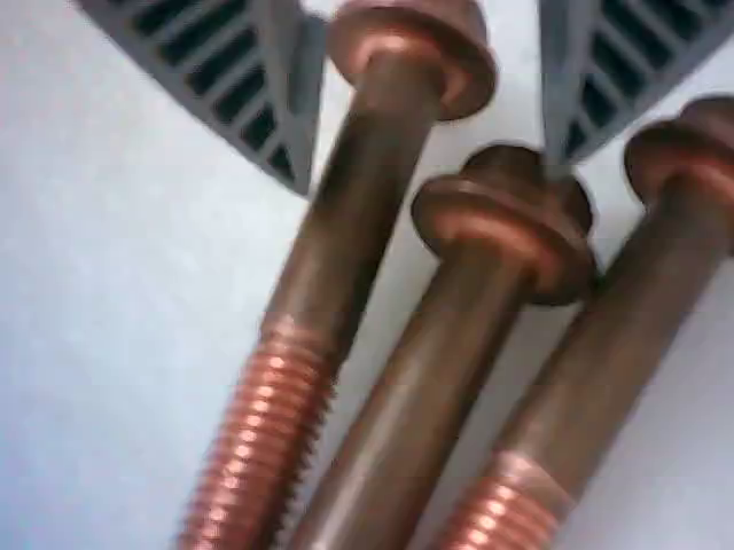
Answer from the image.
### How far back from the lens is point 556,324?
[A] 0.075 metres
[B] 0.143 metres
B

